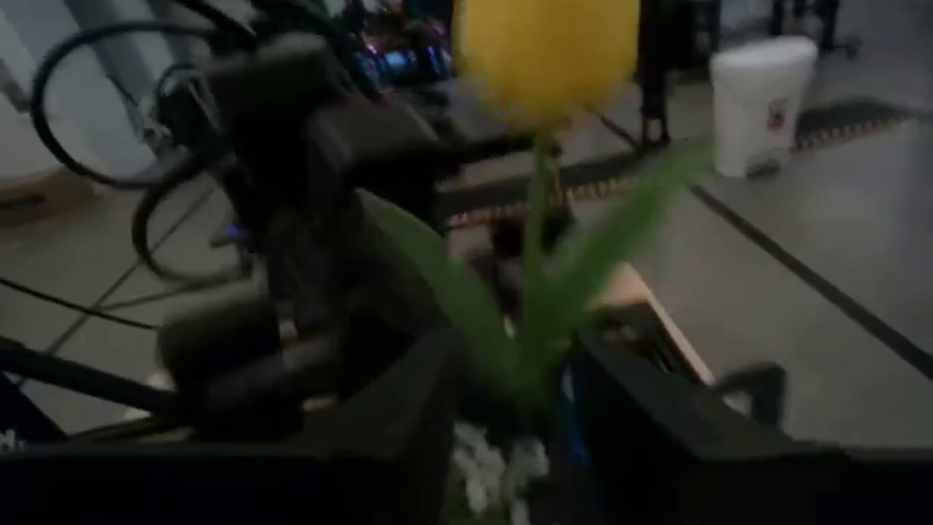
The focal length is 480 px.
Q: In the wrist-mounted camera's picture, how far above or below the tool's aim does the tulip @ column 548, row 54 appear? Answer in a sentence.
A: You need 6.2 centimetres up.
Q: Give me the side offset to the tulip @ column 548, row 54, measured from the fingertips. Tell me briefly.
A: Best guess: 0.6 centimetres to the right.
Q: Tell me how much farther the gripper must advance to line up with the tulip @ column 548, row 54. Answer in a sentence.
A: It's 1.0 centimetres.
